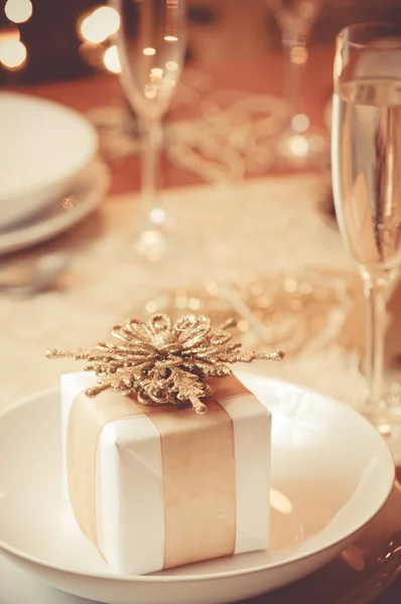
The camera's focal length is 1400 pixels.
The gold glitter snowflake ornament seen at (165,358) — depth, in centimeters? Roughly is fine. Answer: The depth is 76 cm.
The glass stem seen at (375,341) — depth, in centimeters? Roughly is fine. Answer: The depth is 93 cm.
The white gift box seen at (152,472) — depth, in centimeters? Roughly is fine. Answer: The depth is 72 cm.
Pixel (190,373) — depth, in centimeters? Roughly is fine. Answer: The depth is 75 cm.
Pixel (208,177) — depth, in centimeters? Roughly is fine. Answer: The depth is 135 cm.
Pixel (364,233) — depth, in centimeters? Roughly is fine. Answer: The depth is 88 cm.
